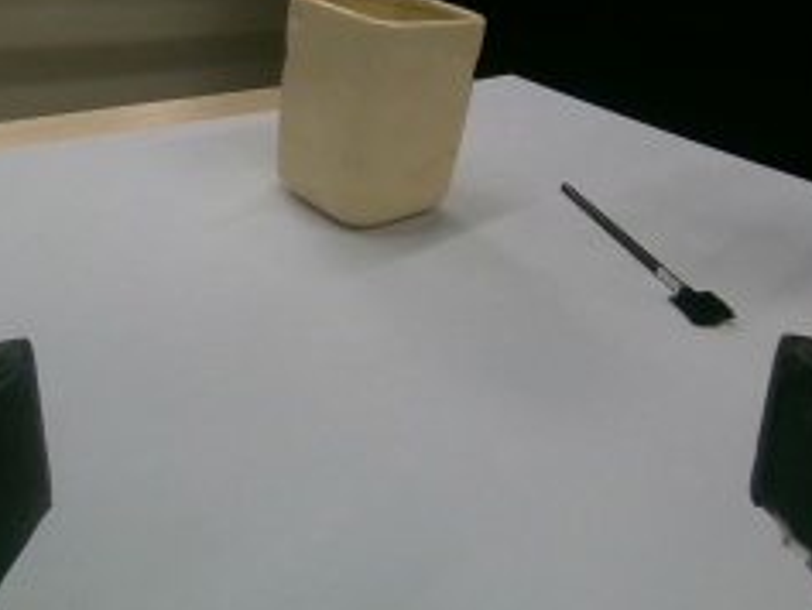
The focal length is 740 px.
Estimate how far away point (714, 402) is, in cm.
31.2
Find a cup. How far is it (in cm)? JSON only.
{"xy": [382, 46], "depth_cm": 34.7}
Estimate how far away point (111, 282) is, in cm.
33.4
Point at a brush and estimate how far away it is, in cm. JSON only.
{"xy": [707, 310], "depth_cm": 36.8}
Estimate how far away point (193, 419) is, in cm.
26.5
